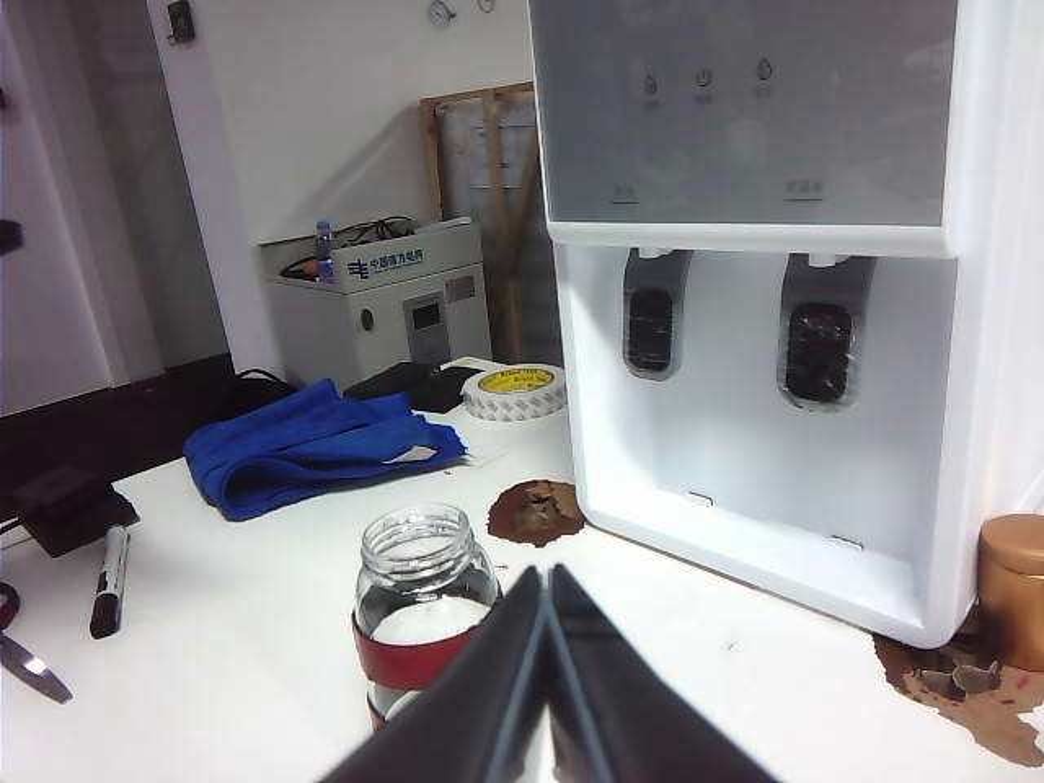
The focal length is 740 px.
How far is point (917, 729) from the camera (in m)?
0.328
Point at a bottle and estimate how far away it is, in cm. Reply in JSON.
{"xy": [423, 596], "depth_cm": 28.2}
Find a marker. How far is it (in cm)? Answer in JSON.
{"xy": [108, 579], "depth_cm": 50.6}
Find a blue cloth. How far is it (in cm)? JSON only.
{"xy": [309, 446], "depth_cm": 62.4}
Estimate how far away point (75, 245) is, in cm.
314.9
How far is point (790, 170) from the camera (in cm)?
32.7
